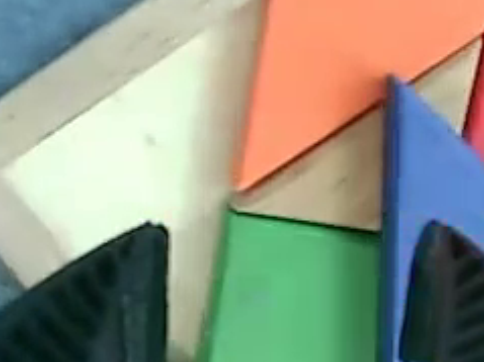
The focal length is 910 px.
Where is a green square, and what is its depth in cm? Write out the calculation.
Location: (294, 332)
Edges: (211, 307), (377, 331)
Size in pixels = √((377 − 211)² + (331 − 307)²) = 168 px
True size ≈ 2.8 cm
Depth = focal length × true size ÷ size in pixels = 910 × 2.8 ÷ 168 = 15.2 cm
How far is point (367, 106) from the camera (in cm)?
14.5
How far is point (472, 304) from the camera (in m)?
0.104
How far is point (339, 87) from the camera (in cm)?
14.4
